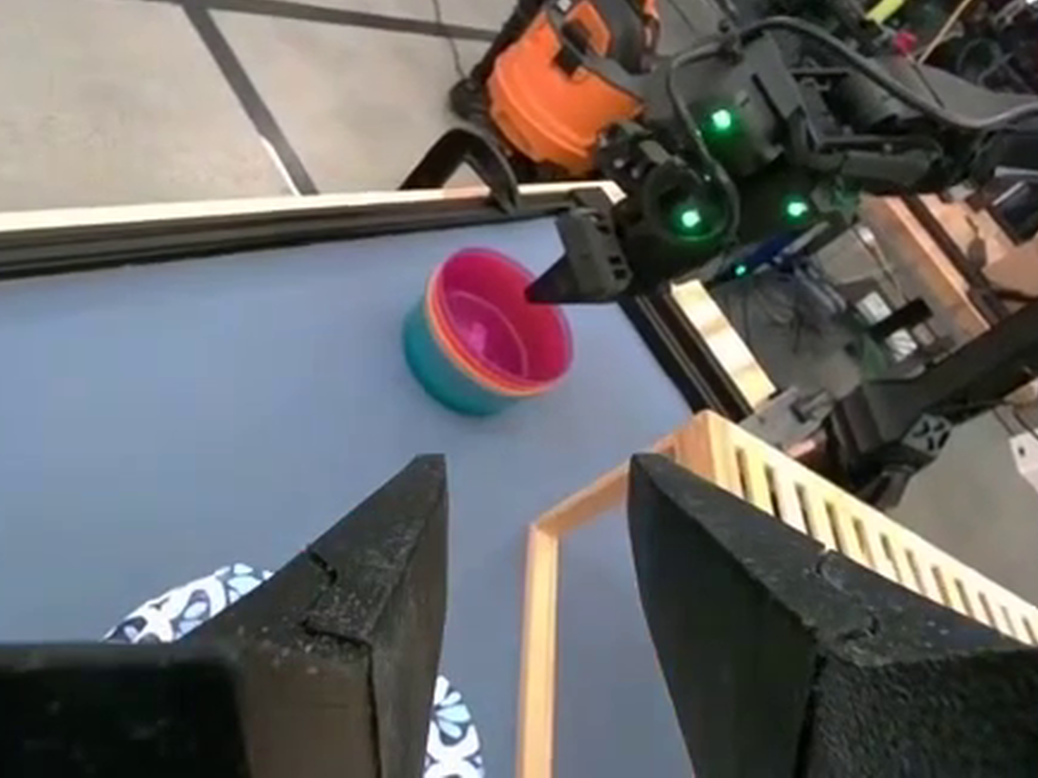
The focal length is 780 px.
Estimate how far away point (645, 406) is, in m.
0.73
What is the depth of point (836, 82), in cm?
45.6
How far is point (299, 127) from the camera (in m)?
2.11
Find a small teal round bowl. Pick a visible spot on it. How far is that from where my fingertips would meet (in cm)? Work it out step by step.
Where the fingertips would meet: at (541, 492), depth ≈ 11.0 cm
Small teal round bowl: at (445, 380), depth ≈ 55.4 cm
Forward = object depth - fingertip depth = 55.4 - 11.0 = 44.4 cm
Right of the fingertips ≈ -2.8 cm
Down from the fingertips ≈ -0.2 cm
Straight-line distance = sqrt(forward^2 + right^2 + down^2) = sqrt(44.4^2 + (-2.8)^2 + (-0.2)^2) = 44.5 cm
